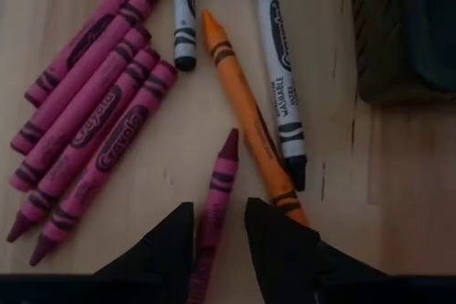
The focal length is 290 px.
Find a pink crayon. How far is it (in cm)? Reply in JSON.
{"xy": [144, 105], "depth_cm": 11.1}
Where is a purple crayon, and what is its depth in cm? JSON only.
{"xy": [210, 227], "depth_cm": 10.5}
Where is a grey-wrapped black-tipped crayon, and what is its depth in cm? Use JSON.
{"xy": [291, 134], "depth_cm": 10.5}
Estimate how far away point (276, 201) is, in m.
0.10
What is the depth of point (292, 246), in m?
0.07
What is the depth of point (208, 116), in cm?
11.4
